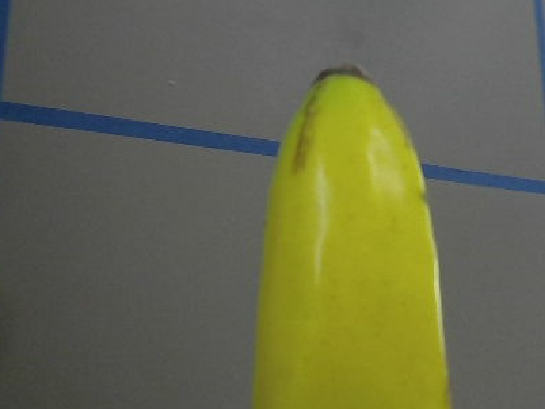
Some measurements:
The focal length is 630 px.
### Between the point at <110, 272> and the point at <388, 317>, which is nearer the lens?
The point at <388, 317>

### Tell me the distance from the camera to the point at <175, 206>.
364mm

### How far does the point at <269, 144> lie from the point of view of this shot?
394mm

